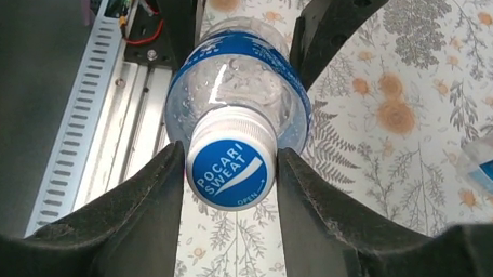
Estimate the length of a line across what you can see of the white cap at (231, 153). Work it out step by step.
True size ≈ 3.5 cm
Edges: (227, 210), (235, 105)
Apparent size = √((235 − 227)² + (210 − 105)²) = 105 px
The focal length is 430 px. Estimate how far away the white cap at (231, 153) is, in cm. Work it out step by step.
Distance from the camera = focal length × true size / apparent size = 430 × 3.5 / 105 = 14.3 cm
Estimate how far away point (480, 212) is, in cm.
47.3
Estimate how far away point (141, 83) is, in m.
0.51
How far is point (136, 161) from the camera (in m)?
0.47
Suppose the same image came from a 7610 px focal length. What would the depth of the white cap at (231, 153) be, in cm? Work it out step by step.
Distance from the camera = focal length × true size / apparent size = 7610 × 3.5 / 105 = 253.7 cm
